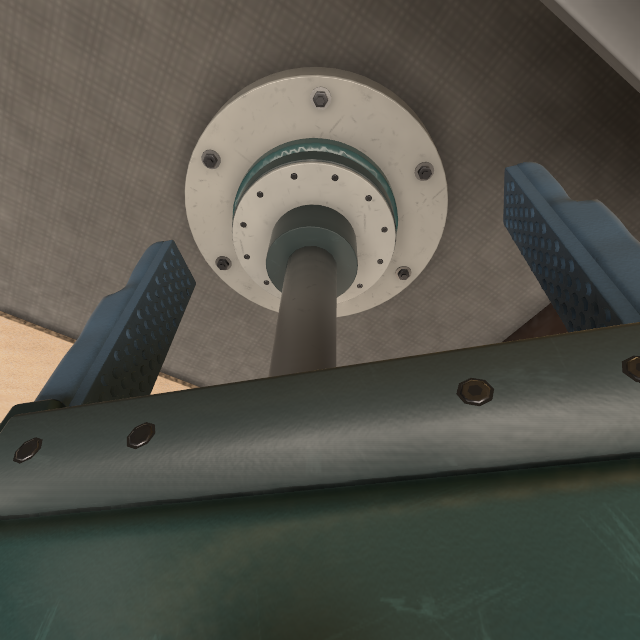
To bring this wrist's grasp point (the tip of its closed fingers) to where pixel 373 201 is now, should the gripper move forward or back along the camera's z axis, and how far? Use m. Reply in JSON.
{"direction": "forward", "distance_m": 0.397}

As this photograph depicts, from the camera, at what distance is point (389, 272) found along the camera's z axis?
0.692 meters

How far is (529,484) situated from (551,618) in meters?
0.013

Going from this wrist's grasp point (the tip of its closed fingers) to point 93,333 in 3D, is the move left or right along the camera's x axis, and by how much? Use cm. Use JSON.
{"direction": "left", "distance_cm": 6.6}

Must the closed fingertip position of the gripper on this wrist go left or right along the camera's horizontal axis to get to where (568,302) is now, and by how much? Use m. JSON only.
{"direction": "right", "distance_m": 0.053}

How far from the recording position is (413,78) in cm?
55.3

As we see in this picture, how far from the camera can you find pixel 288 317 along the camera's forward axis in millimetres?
431

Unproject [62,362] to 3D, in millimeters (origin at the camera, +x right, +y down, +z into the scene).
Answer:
(-66, 11, 111)

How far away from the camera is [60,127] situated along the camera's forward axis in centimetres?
60.6

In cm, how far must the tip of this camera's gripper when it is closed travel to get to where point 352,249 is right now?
38.2

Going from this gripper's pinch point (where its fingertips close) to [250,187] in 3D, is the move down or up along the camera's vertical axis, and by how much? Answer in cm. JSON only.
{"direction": "up", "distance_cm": 13.4}

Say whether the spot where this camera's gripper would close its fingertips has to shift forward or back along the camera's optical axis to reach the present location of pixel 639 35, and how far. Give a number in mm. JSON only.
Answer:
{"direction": "forward", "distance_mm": 55}

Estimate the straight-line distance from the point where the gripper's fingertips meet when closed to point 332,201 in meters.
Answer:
0.416

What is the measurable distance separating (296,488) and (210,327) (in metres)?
0.816

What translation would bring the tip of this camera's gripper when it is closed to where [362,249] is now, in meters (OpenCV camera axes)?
(0.053, -0.065, 0.443)

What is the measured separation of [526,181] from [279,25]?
517 millimetres

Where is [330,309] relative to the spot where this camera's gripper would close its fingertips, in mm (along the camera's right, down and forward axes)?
(6, 20, 302)

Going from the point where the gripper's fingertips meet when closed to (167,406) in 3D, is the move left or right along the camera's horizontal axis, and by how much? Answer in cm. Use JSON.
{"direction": "left", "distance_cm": 3.0}

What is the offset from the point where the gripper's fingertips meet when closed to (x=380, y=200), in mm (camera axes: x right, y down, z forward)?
(71, -119, 395)

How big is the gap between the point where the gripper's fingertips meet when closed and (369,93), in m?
0.449
